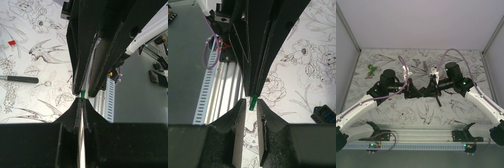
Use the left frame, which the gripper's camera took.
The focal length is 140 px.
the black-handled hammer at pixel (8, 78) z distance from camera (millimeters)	358
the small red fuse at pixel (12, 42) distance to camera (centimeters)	41.4
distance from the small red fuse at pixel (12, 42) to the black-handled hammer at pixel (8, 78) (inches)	5.0
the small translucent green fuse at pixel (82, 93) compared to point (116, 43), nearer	point (116, 43)
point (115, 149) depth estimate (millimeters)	30
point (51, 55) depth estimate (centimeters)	47.2
